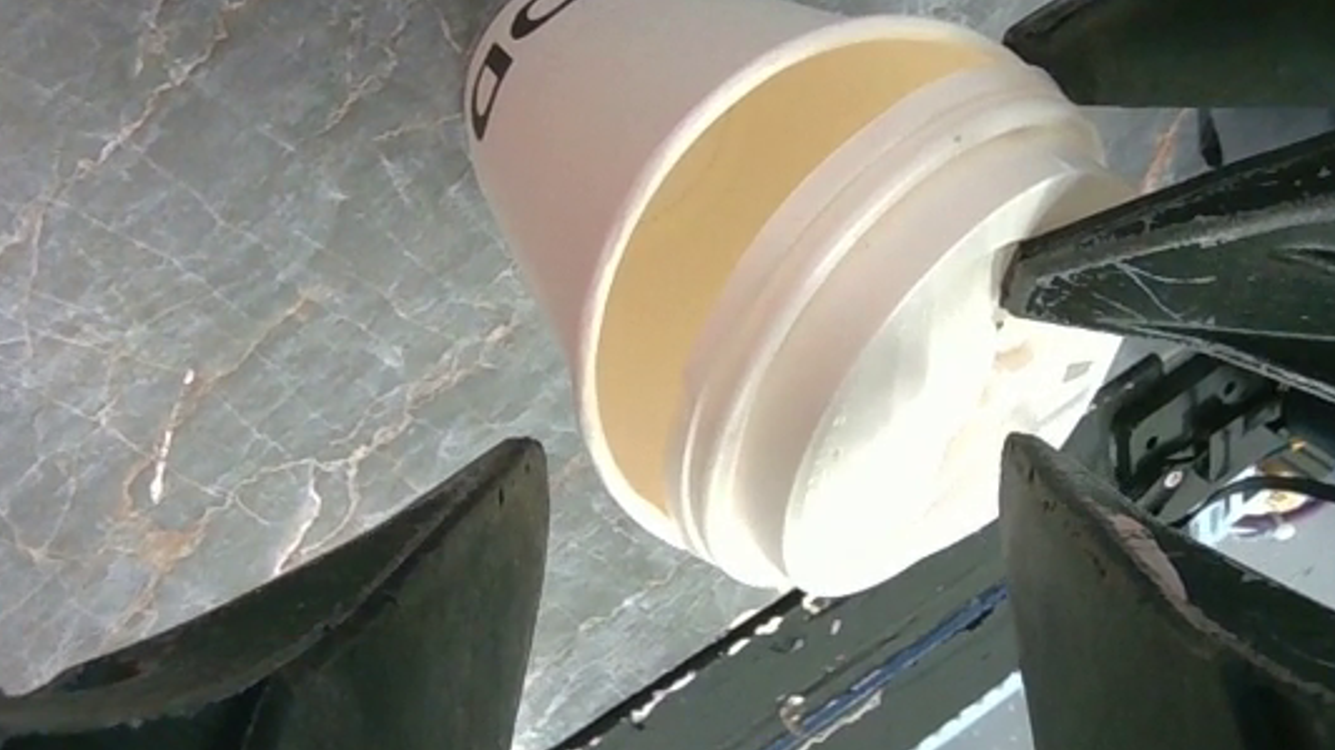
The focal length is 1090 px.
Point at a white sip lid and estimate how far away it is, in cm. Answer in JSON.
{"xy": [864, 375], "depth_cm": 13.8}
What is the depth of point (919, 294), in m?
0.138
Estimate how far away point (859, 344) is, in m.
0.135
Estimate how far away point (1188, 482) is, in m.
0.434
